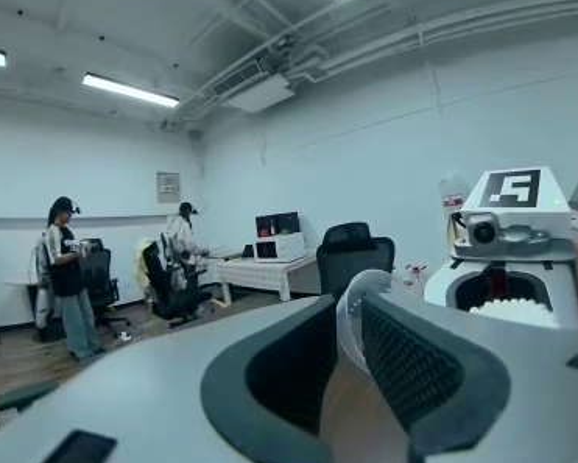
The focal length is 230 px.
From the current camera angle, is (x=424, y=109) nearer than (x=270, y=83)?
Yes

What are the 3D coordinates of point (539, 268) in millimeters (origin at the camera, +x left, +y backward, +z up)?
(-168, -108, -37)

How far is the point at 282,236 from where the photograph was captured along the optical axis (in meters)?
2.33

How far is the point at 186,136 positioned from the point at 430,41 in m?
4.64

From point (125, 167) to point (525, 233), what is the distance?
188.07 inches

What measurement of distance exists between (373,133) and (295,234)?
1523mm

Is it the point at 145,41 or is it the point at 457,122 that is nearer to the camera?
the point at 457,122

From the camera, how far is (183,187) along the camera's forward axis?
15.056ft

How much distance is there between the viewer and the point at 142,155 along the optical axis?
3.91m

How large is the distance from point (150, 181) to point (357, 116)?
3.72m

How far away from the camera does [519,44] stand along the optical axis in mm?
1191

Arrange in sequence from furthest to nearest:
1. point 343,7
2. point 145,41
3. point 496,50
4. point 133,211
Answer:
point 133,211 → point 145,41 → point 343,7 → point 496,50

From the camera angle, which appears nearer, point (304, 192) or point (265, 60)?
point (265, 60)

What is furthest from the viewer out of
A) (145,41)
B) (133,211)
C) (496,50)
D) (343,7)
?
(133,211)

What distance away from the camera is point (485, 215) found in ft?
0.48

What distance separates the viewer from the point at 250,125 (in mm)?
3832

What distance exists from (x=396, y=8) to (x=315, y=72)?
1.36 meters

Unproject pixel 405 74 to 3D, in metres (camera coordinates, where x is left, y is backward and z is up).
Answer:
(-1.324, -2.108, 1.834)

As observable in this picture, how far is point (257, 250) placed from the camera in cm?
259.1

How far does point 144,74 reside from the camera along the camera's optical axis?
2760 mm

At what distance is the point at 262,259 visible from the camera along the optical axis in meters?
2.57

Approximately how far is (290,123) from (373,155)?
142.5 centimetres

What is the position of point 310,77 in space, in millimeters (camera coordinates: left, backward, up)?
(-196, -2443, 1851)
